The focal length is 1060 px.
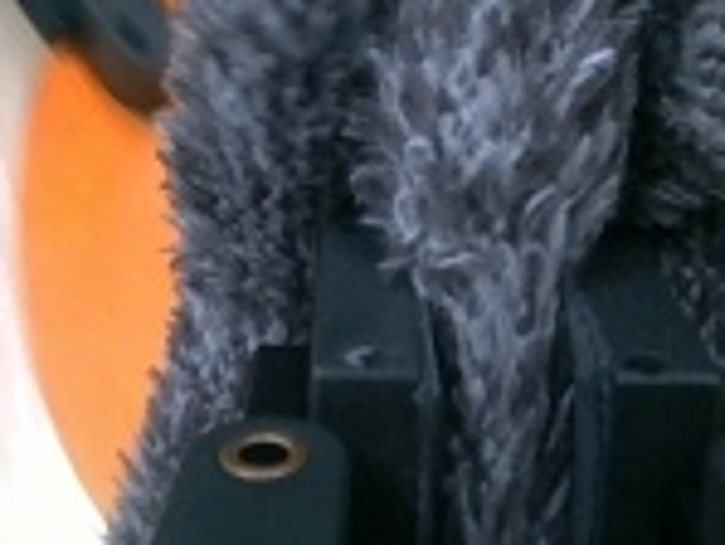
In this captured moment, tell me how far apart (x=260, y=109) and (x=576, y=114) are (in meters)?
0.023

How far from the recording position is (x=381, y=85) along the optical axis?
3.11 inches

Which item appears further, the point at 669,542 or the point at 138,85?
the point at 138,85

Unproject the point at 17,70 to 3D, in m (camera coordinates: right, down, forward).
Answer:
(-0.089, -0.052, 0.270)

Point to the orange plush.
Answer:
[85, 231]

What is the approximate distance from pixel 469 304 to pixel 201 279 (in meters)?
0.023

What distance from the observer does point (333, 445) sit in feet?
0.221

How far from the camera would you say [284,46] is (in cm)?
7.7

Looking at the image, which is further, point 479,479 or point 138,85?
point 138,85

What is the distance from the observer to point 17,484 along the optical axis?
207 mm

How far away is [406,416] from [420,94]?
0.023 metres

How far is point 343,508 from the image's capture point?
6.3 cm

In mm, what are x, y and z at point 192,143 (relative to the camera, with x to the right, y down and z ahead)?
(-13, -10, 82)

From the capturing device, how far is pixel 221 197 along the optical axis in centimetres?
8.3

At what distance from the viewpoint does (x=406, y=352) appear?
72 mm

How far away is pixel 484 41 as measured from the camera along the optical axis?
75mm
